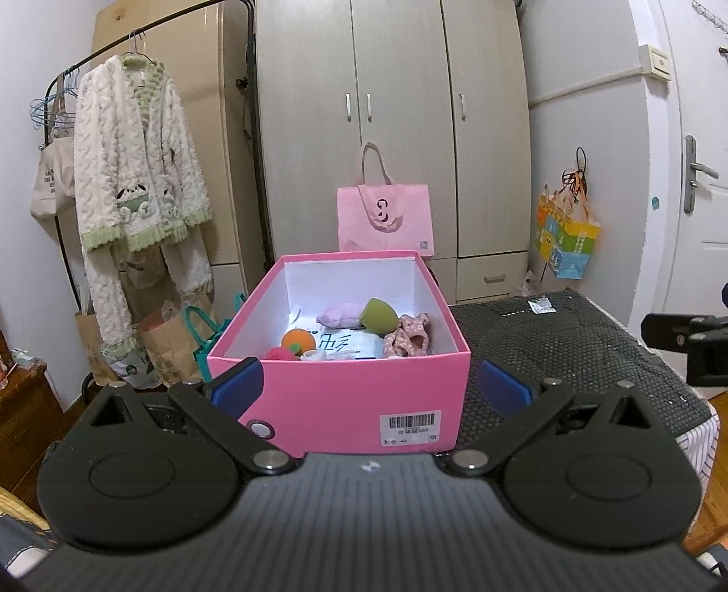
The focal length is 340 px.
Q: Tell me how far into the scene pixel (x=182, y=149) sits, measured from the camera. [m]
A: It's about 1.016 metres away.
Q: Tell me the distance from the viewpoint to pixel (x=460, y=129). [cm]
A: I'd estimate 115.7 centimetres.
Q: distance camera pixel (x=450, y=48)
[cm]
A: Around 104.1 centimetres.
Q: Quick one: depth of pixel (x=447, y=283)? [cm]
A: Somewhere near 135.8 centimetres.
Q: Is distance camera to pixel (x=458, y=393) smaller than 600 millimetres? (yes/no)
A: Yes.
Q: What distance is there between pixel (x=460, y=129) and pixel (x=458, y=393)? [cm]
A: My estimate is 115.5 centimetres.
